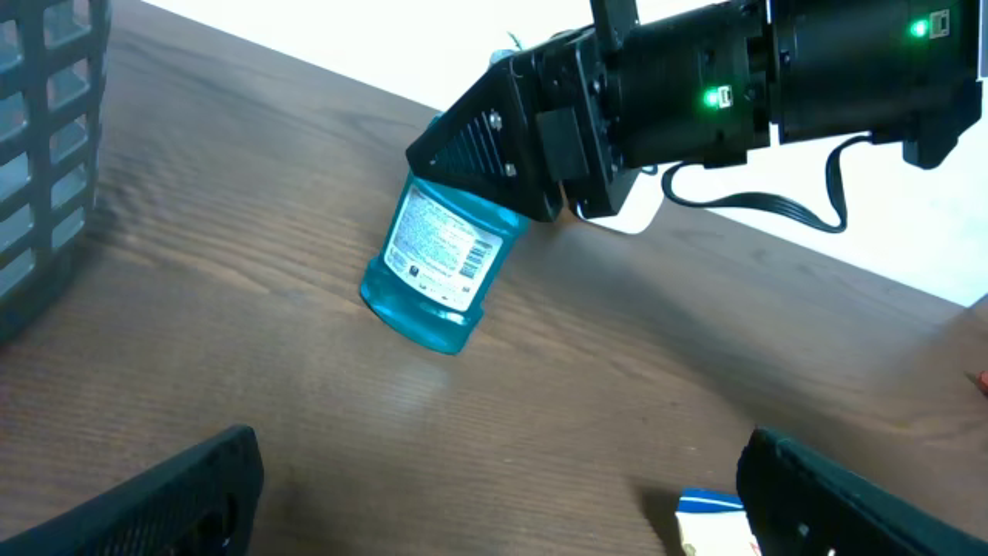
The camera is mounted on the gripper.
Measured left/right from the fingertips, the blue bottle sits 0.9 in to the left.
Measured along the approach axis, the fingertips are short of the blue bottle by 7.2 in.
